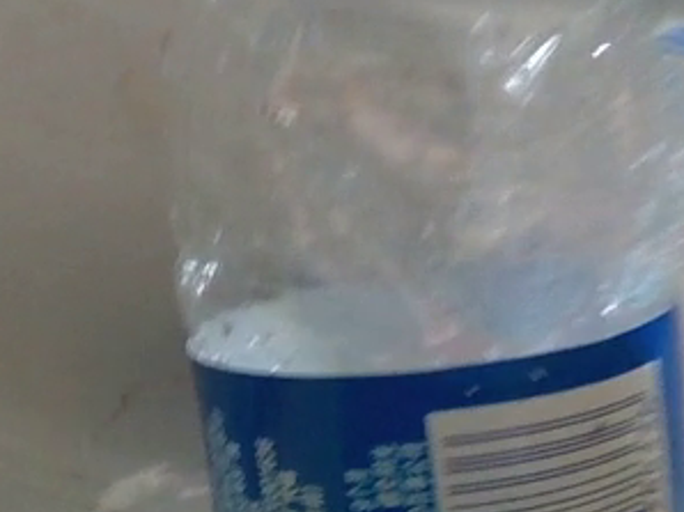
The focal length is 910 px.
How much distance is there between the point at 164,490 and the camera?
0.130 metres

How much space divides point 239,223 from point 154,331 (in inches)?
1.58

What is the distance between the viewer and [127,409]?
12.8cm

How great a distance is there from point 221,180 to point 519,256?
0.034m

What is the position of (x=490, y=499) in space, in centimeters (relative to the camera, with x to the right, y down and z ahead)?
(1.3, 2.1, 7.7)

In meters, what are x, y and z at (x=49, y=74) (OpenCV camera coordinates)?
(-0.038, -0.023, 0.119)

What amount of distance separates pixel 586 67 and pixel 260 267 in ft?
0.118

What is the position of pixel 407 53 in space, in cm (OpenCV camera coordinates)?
(0.6, -1.9, 8.4)

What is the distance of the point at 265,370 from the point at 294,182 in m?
0.018

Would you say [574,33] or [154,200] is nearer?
[574,33]

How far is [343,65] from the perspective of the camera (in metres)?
0.088

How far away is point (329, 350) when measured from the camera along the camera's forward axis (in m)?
0.081

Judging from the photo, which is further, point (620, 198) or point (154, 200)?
point (154, 200)

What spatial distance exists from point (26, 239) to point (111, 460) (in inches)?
1.30

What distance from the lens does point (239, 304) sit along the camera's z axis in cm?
8.9

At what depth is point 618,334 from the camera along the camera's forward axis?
0.079 meters

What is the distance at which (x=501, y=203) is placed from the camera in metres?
0.080

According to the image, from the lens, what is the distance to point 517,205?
3.12 inches

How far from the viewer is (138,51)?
0.120 m

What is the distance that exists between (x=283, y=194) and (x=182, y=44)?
0.134 feet

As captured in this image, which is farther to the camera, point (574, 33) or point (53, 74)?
point (53, 74)
